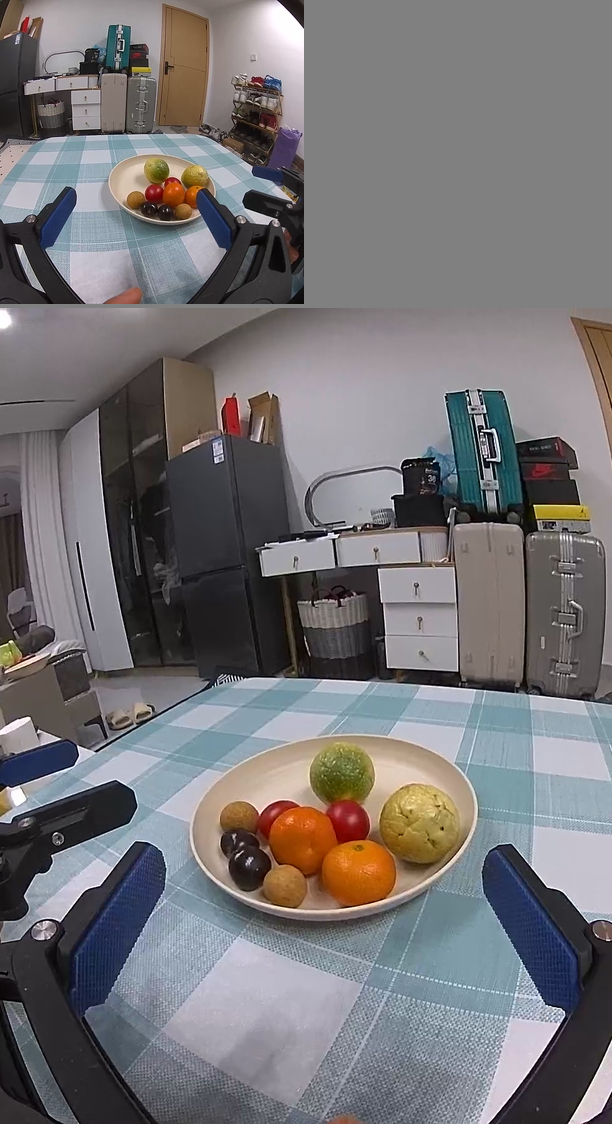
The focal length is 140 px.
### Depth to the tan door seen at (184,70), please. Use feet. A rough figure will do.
7 feet

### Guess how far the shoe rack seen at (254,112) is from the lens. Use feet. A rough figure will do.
5 feet

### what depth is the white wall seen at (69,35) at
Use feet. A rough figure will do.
4 feet

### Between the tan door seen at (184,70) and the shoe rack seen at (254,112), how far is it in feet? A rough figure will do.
4 feet

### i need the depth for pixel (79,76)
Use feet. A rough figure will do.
4 feet

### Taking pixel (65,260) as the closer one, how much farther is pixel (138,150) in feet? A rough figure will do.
1 foot

